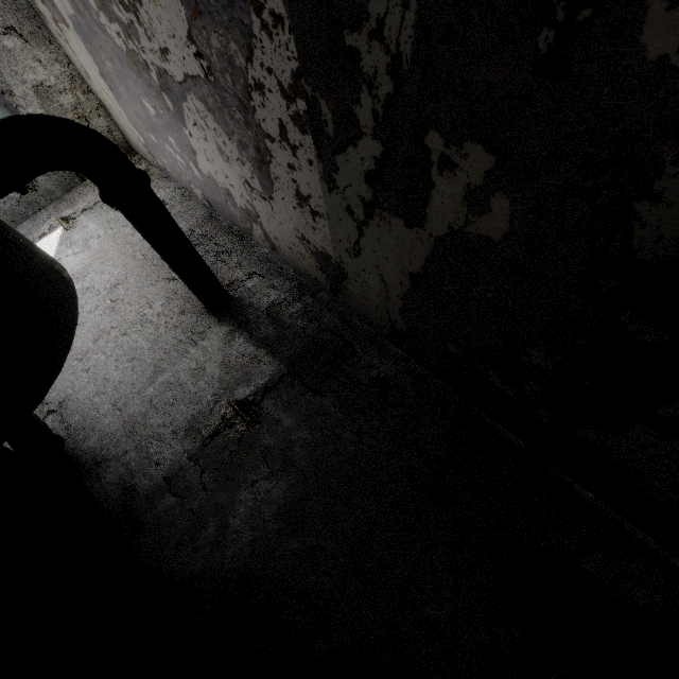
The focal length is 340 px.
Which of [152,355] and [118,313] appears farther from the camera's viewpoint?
[118,313]

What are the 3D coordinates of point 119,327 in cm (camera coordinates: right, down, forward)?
(-506, -28, 780)

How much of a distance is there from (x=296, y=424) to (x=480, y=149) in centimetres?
525

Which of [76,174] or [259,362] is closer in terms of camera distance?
[259,362]

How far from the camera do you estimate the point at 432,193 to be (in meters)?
3.27

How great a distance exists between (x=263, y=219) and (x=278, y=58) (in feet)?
12.1

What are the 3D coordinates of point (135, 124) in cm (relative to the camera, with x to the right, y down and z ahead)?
(-518, -545, 861)

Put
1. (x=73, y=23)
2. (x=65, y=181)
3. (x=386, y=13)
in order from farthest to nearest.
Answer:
1. (x=65, y=181)
2. (x=73, y=23)
3. (x=386, y=13)

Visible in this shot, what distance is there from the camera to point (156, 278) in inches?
327

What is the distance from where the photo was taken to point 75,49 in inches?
302

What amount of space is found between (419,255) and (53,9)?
919 cm

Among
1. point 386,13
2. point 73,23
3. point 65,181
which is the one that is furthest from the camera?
point 65,181

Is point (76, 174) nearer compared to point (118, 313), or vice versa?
point (118, 313)

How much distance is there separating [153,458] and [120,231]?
6.29 m

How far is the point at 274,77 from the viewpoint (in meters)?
3.68

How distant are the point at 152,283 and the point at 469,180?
7798mm

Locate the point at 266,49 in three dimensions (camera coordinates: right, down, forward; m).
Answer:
(-0.74, -2.95, 3.45)

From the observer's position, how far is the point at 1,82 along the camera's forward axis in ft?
25.9

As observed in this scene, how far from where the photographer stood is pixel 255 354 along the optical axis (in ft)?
23.4

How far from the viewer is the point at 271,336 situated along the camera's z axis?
7.29 meters

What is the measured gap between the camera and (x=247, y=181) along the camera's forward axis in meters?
6.20

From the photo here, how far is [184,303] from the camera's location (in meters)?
7.90

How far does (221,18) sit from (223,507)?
22.3 ft
